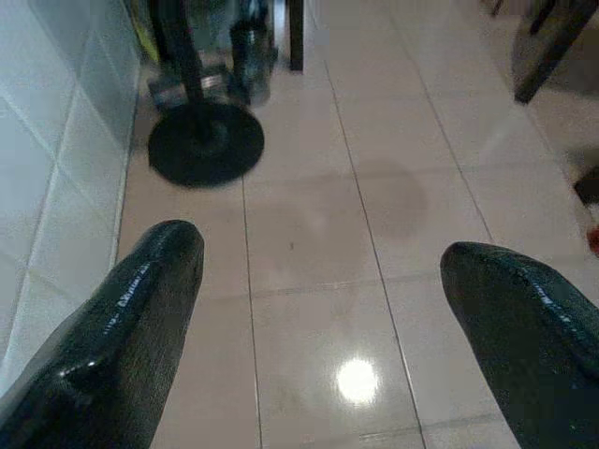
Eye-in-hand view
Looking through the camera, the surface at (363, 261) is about 84.2 centimeters away.
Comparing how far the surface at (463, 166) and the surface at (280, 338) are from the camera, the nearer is the surface at (280, 338).
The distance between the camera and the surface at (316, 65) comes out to 115.2 centimeters.
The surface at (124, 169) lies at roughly 89.5 centimeters from the camera.
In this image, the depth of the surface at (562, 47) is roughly 95.2 centimeters.
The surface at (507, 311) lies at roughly 7.4 centimeters from the camera.
